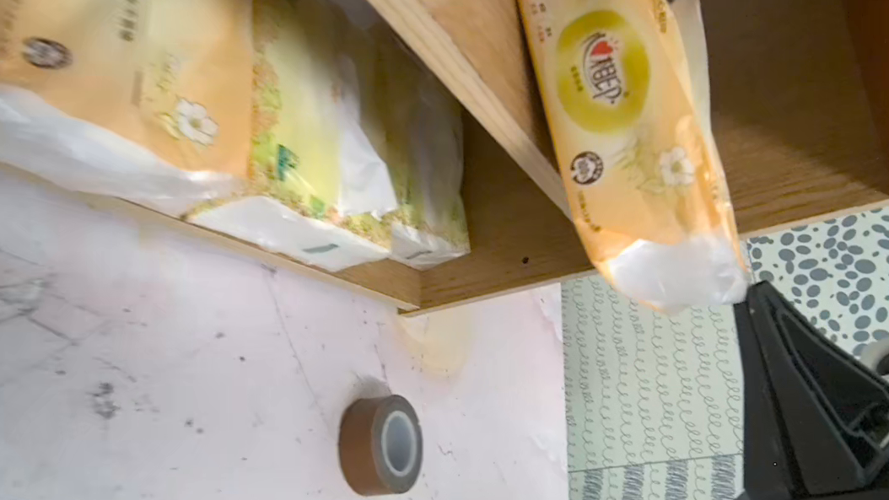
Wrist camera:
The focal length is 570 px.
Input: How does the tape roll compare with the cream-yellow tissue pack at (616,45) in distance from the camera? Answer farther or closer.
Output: farther
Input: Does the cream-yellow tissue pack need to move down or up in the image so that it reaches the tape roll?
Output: down
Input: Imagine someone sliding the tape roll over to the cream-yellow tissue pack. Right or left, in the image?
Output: right
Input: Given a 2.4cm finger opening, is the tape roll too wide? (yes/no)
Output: Yes
